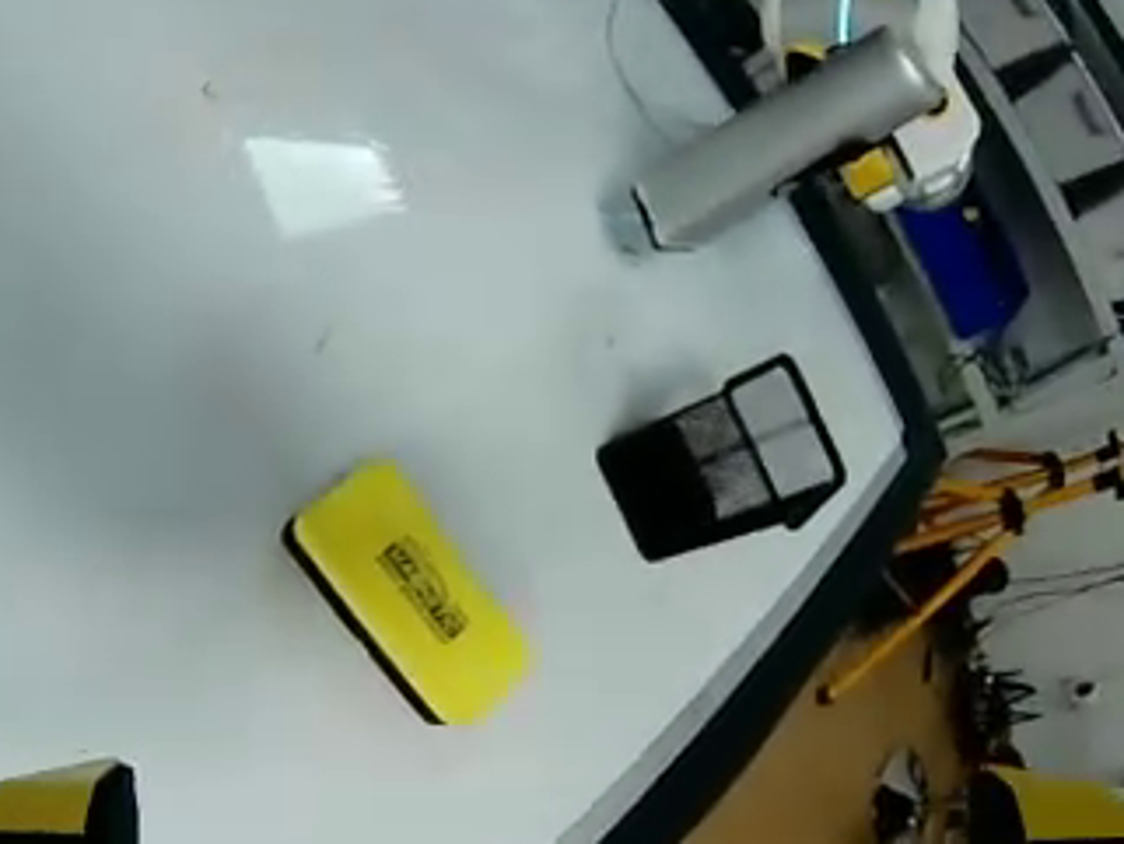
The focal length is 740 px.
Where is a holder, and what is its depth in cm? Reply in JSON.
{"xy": [726, 453], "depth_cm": 35.0}
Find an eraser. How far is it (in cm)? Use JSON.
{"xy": [407, 590], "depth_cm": 28.7}
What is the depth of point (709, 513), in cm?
37.1
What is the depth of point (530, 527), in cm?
36.8
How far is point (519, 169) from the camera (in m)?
0.448
